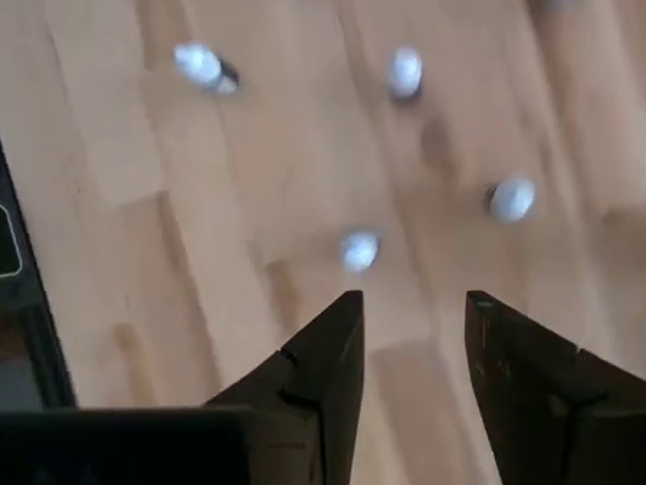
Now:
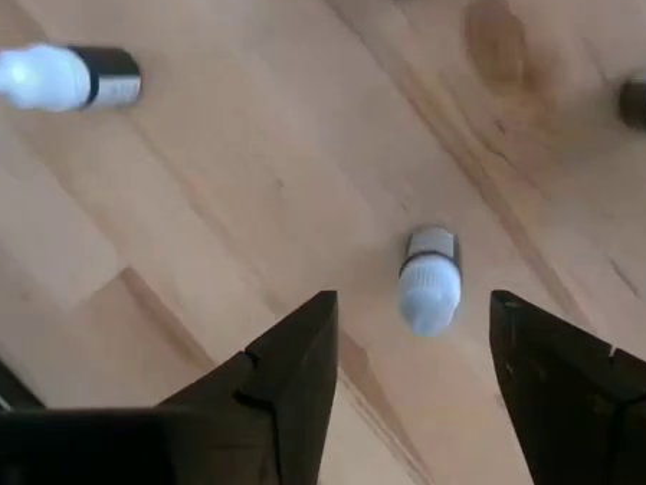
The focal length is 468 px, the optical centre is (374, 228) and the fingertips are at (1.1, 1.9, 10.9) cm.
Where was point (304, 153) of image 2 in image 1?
[311, 163]
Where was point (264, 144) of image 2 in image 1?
[291, 149]
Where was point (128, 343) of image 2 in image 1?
[137, 246]
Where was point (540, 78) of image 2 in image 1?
[450, 171]
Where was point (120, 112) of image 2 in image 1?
[213, 98]
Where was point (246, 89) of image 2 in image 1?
[295, 117]
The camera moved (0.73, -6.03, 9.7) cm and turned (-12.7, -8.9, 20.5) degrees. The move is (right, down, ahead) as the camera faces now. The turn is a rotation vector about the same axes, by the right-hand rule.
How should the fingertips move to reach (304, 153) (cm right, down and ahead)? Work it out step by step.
Match in image 1: (311, 163)
Lens distortion: small
With the camera's turn undone = (311, 163) rotated by (12.7, 8.9, -20.5) degrees = (343, 71)
Disparity in y = 71 - 153 = -82 px
Pixels from centre = 71 - 228 = -157 px
Depth = (focal length * move down - pixels from centre * move ahead) / disparity = (468 * (-6.03) - (-157) * 9.7) / (-82) = (-2822.04 - (-1522.9)) / (-82) = -1299.14 / (-82) = 15.8 cm
Right of the camera = (x - centre x) * depth / focal length = (304 - 374) * 15.8 / 468 = -2.4 cm
Down from the camera = (y - centre y) * depth / focal length = (153 - 228) * 15.8 / 468 = -2.5 cm
From the fingertips = (right, down, depth) - fingertips = (-2.4, -2.5, 15.8) - (1.1, 1.9, 10.9) = (-3.5, -4.4, 4.9) cm
Would the fingertips close on that exact spot? no
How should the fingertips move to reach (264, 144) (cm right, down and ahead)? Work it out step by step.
Match in image 1: (291, 149)
Lens distortion: small
With the camera's turn undone = (291, 149) rotated by (12.7, 8.9, -20.5) degrees = (319, 65)
Disparity in y = 65 - 144 = -79 px
Pixels from centre = 65 - 228 = -163 px
Depth = (focal length * move down - pixels from centre * move ahead) / disparity = (468 * (-6.03) - (-163) * 9.7) / (-79) = (-2822.04 - (-1581.1)) / (-79) = -1240.94 / (-79) = 15.7 cm
Right of the camera = (x - centre x) * depth / focal length = (264 - 374) * 15.7 / 468 = -3.7 cm
Down from the camera = (y - centre y) * depth / focal length = (144 - 228) * 15.7 / 468 = -2.8 cm
From the fingertips = (right, down, depth) - fingertips = (-3.7, -2.8, 15.7) - (1.1, 1.9, 10.9) = (-4.8, -4.7, 4.8) cm
Would the fingertips close on that exact spot? no
